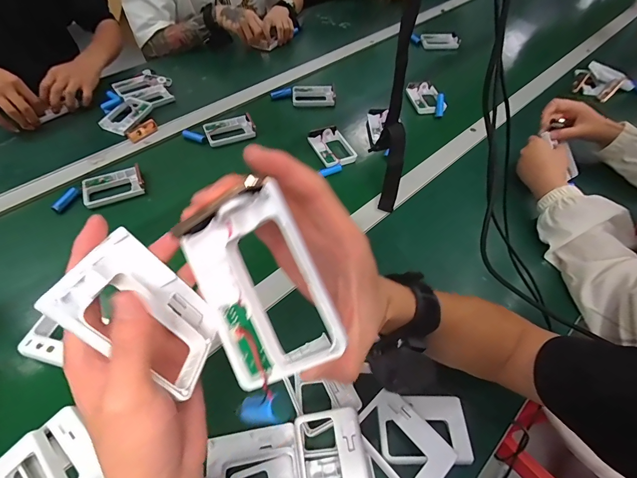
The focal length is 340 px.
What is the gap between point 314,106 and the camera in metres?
0.81

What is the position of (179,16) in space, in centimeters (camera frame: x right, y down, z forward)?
(-41.1, -65.7, 101.2)

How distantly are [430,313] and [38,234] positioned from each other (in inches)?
25.41

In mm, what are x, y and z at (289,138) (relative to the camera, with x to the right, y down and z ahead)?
(-73, -253, 858)

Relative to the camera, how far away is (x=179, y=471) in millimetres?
193

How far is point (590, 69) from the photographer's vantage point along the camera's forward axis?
0.86m

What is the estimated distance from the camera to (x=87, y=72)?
79.1 centimetres

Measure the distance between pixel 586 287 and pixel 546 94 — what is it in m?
0.63

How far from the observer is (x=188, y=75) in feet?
2.90

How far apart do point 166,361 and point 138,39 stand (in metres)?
1.05

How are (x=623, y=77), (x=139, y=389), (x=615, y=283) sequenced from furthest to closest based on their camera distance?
(x=623, y=77)
(x=615, y=283)
(x=139, y=389)

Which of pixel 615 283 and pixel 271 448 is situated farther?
pixel 615 283

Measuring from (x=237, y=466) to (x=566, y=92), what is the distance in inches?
41.32

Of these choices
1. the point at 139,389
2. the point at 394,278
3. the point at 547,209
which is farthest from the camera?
the point at 547,209

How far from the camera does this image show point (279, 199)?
17.2 cm

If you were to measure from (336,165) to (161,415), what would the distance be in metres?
0.54

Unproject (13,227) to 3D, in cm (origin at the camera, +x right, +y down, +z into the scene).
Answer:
(-50.9, -2.0, 57.2)

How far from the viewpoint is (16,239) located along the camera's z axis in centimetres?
57.3

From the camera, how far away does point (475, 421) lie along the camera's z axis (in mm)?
373

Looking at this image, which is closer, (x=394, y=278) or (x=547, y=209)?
(x=394, y=278)

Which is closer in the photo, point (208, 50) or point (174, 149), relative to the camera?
point (174, 149)

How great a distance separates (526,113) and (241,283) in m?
0.93

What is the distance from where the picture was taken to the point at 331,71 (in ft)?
2.60
